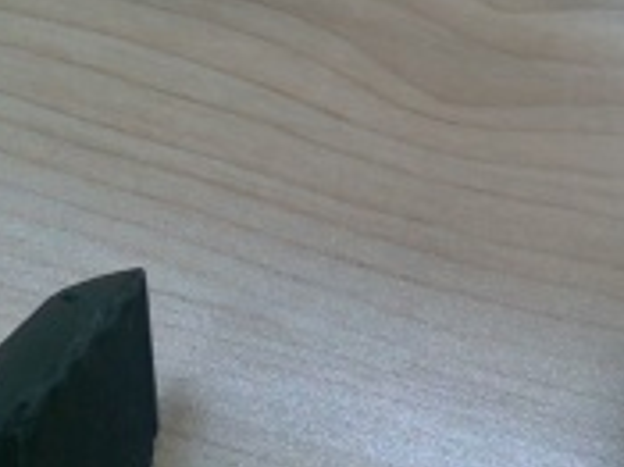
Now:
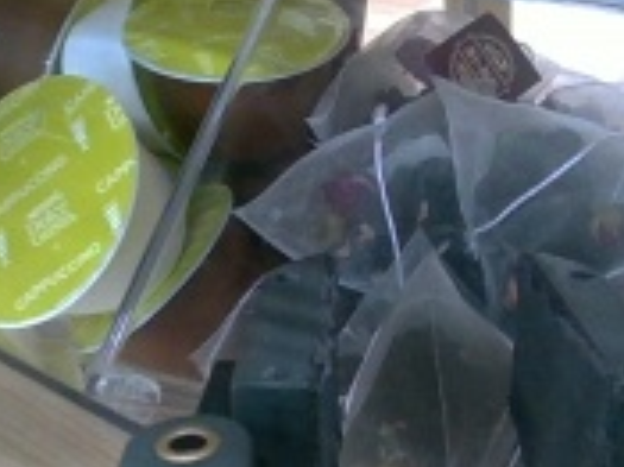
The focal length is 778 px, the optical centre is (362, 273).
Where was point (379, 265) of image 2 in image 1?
out of view
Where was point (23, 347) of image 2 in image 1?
out of view
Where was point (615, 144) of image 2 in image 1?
out of view
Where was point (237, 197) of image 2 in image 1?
out of view
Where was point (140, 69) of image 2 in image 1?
out of view
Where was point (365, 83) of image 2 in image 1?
out of view
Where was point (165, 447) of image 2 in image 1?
on the gripper
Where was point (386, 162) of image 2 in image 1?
out of view
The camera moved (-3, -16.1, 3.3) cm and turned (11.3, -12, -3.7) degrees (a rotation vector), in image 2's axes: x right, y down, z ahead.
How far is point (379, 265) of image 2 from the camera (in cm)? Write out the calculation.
In image 1: out of view, so can't triangulate
Depth ≈ 16.1 cm
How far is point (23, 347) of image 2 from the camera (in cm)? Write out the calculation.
In image 1: out of view, so can't triangulate
Depth ≈ 14.7 cm
